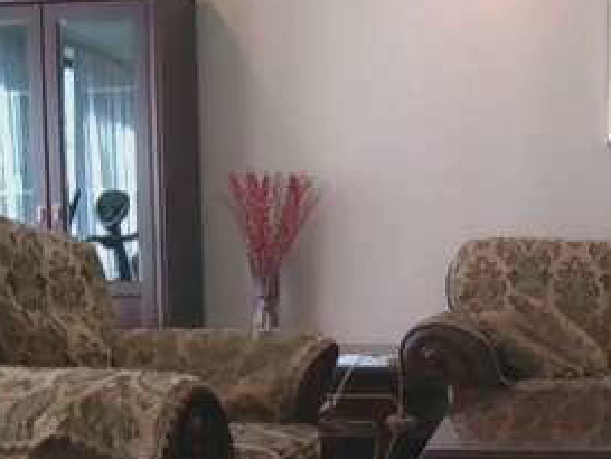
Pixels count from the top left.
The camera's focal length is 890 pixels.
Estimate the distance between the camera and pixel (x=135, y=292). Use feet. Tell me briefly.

The camera sees pixel (x=135, y=292) at a depth of 12.0 feet.

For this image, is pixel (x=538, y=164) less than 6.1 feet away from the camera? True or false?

False

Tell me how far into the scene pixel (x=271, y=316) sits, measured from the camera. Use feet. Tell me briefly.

The picture puts pixel (x=271, y=316) at a depth of 12.2 feet.

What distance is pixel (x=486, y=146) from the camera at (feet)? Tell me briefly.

Pixel (x=486, y=146) is at a depth of 12.2 feet.

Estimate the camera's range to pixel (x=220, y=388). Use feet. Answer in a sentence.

The estimated depth of pixel (x=220, y=388) from the camera is 7.8 feet.

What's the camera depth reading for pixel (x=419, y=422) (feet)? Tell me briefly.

The depth of pixel (x=419, y=422) is 9.6 feet.

